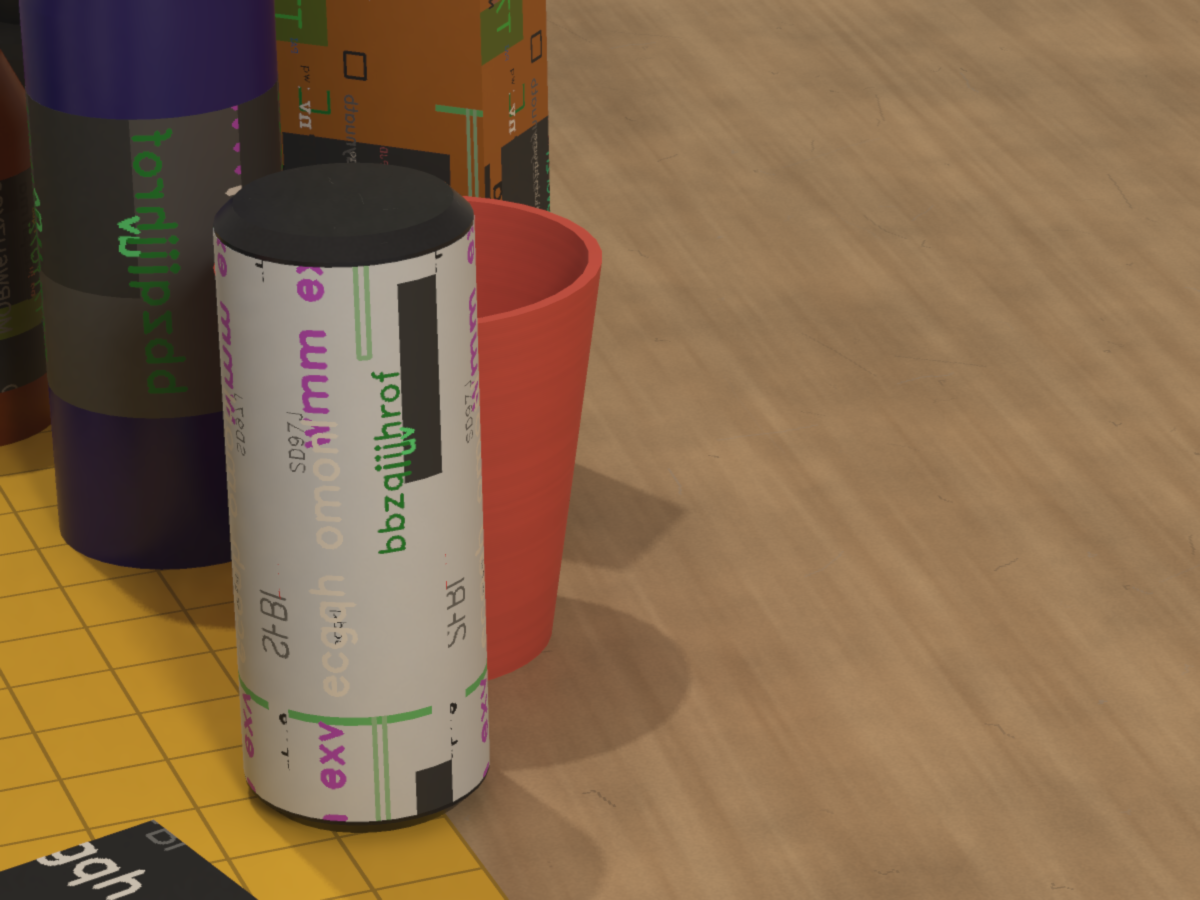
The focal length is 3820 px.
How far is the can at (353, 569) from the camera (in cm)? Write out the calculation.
True span ≈ 14.0 cm
Opposite edges: (342, 163), (361, 832)
Span in pixels = √((361 − 342)² + (832 − 163)²) = 669 px
Depth = focal length × true span / span in pixels = 3820 × 14.0 / 669 = 79.9 cm
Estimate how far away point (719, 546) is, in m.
0.94
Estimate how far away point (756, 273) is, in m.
1.11
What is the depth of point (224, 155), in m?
0.90
